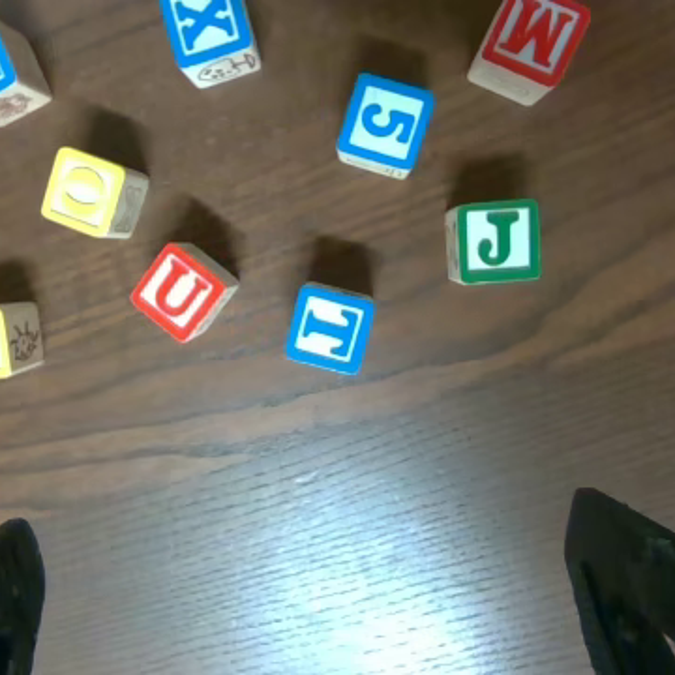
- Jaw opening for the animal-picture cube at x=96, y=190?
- 1.5 inches or so.
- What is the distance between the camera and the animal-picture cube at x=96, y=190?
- Approximately 9.7 inches.
